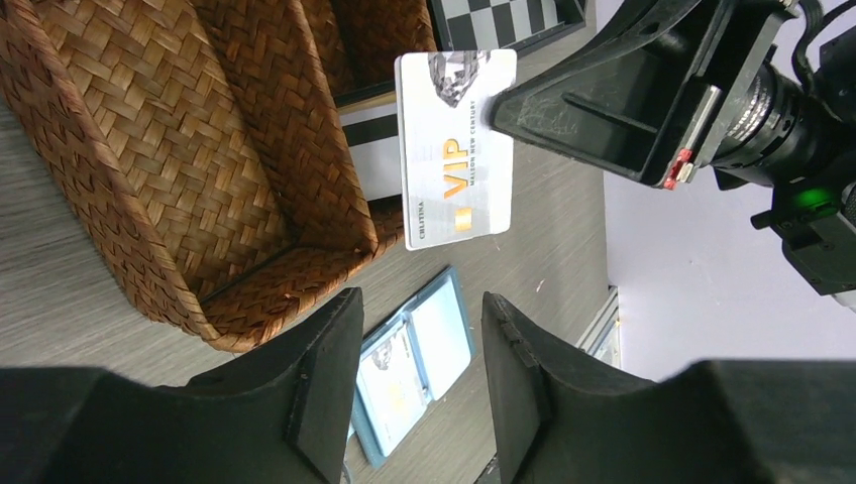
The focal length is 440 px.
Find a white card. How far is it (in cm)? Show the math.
Pixel: (455, 153)
Edges: (455, 51), (462, 240)
Apparent size = √((462 - 455)² + (240 - 51)²) = 189 px
Actual size ≈ 8.5 cm
Distance from the camera = focal length × actual size / apparent size = 440 × 8.5 / 189 = 19.8 cm
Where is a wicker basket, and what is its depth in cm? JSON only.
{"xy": [168, 93], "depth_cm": 22.0}
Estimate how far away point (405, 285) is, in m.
0.374
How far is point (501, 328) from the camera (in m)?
0.104
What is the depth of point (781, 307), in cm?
70.1
